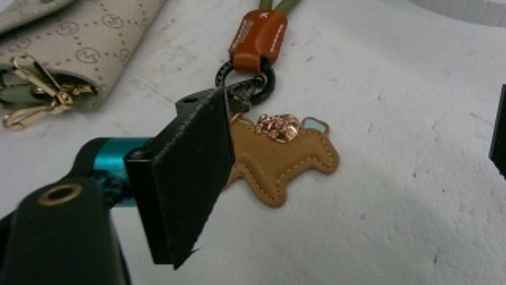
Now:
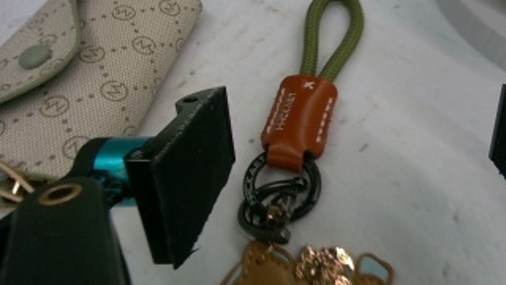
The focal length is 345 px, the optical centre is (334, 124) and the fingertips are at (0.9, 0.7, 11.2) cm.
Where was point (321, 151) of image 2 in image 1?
[275, 58]
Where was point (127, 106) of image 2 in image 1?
[122, 33]
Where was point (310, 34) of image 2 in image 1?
out of view
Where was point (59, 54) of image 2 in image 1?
out of view
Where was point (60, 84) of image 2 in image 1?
[71, 15]
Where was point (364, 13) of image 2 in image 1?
out of view
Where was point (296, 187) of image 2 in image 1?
[256, 82]
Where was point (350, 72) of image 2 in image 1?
[298, 12]
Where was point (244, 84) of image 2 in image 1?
[215, 25]
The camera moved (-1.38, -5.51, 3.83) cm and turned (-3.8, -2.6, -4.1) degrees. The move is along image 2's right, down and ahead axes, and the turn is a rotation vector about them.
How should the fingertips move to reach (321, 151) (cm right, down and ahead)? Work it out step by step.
Same point in image 1: (275, 58)
Lens distortion: small
With the camera's turn undone = (275, 58) rotated by (3.8, 2.6, 4.1) degrees = (296, 31)
Shift in y = 31 - 151 = -120 px
Pixels from centre = 31 - 124 = -93 px
Depth = (focal length · move down - pixels from centre · move ahead) / shift = (345 · (-5.51) - (-93) · 3.83) / (-120) = (-1900.95 - (-356.19)) / (-120) = -1544.76 / (-120) = 12.9 cm
Right of the camera = (x - centre x) · depth / focal length = (321 - 334) · 12.9 / 345 = -0.5 cm
Down from the camera = (y - centre y) · depth / focal length = (151 - 124) · 12.9 / 345 = 1.0 cm
From the fingertips = (right, down, depth) - fingertips = (-0.5, 1.0, 12.9) - (0.9, 0.7, 11.2) = (-1.4, 0.3, 1.7) cm
Between the fingers? maybe
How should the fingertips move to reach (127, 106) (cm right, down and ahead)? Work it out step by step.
Same point in image 1: (122, 33)
Lens distortion: small
With the camera's turn undone = (122, 33) rotated by (3.8, 2.6, 4.1) degrees = (147, -4)
Shift in y = -4 - 106 = -110 px
Pixels from centre = -4 - 124 = -128 px
Depth = (focal length · move down - pixels from centre · move ahead) / shift = (345 · (-5.51) - (-128) · 3.83) / (-110) = (-1900.95 - (-490.24)) / (-110) = -1410.71 / (-110) = 12.8 cm
Right of the camera = (x - centre x) · depth / focal length = (127 - 334) · 12.8 / 345 = -7.7 cm
Down from the camera = (y - centre y) · depth / focal length = (106 - 124) · 12.8 / 345 = -0.7 cm
From the fingertips = (right, down, depth) - fingertips = (-7.7, -0.7, 12.8) - (0.9, 0.7, 11.2) = (-8.6, -1.4, 1.6) cm
Between the fingers? no
